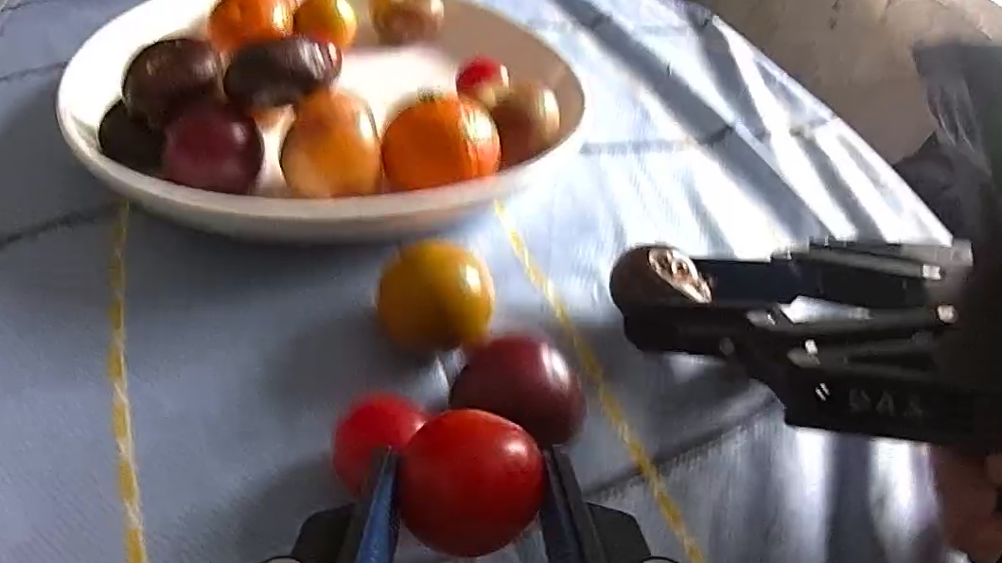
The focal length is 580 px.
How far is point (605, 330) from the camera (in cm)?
21.9
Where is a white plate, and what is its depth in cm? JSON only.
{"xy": [384, 76], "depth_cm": 30.1}
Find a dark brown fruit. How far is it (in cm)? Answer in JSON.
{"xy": [169, 71], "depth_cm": 18.6}
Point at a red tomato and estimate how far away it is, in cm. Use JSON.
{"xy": [468, 473], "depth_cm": 10.9}
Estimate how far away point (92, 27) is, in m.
0.311
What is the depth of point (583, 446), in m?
0.184
